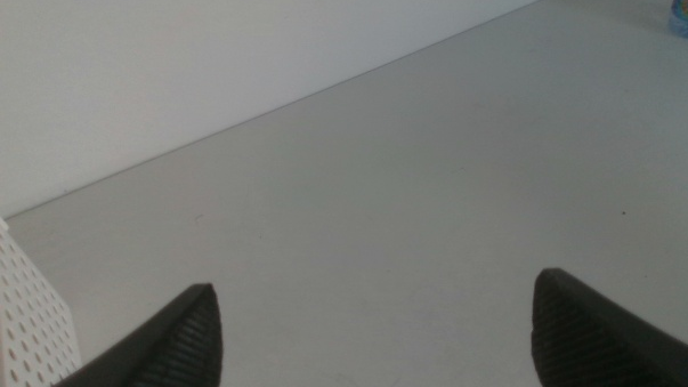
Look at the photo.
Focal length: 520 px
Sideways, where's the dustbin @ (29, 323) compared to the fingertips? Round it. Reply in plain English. 10 inches left or so.
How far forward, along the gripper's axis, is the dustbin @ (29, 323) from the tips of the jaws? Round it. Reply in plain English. Still 8 inches.
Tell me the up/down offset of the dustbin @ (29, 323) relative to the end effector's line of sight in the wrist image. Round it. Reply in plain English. Estimate: 6 inches down.
